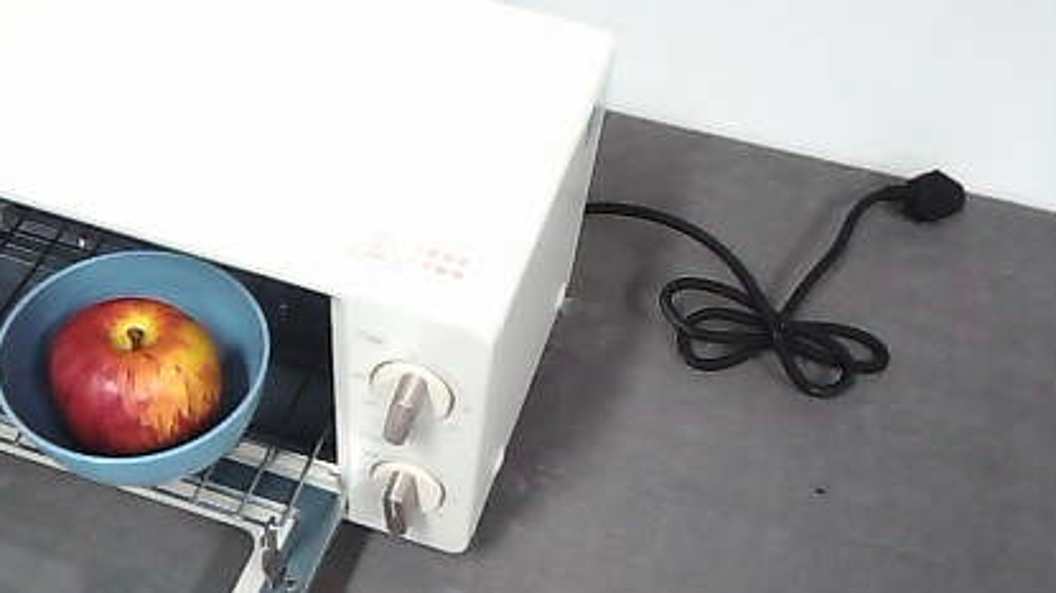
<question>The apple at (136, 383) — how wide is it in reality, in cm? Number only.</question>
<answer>7.2</answer>
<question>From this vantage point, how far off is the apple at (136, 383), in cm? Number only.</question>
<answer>49.1</answer>
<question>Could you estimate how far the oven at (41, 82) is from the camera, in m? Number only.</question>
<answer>0.504</answer>
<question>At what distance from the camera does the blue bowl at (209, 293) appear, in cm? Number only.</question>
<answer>54.2</answer>
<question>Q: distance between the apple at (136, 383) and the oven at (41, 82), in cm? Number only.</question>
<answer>14.0</answer>
